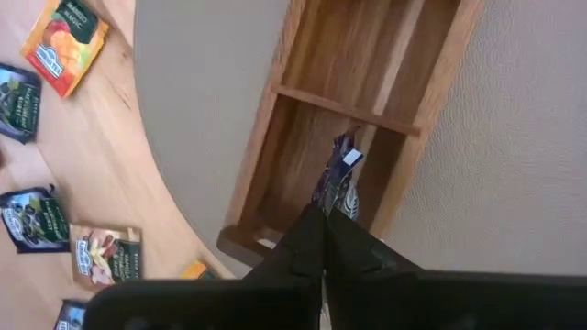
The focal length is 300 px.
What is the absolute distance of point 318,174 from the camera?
0.592 ft

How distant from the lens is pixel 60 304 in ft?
0.924

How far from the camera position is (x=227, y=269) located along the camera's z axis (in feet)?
0.723

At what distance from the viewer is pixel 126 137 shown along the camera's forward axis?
236 mm

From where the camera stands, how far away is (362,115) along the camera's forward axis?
0.437 ft

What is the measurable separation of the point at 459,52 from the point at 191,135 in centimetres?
17.3

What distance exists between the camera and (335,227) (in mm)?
84

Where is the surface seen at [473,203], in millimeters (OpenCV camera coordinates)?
(104, 20, 167)

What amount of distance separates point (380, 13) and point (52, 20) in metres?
0.259

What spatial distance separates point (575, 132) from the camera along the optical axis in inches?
5.88

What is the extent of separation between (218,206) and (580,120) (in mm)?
216

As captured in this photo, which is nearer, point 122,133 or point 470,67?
point 470,67

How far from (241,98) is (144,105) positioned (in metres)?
0.083

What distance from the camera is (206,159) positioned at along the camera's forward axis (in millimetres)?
215

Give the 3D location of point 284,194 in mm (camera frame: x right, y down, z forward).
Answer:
(-3, 17, 187)

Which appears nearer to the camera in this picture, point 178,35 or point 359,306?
point 359,306

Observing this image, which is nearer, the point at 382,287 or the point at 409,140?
the point at 382,287
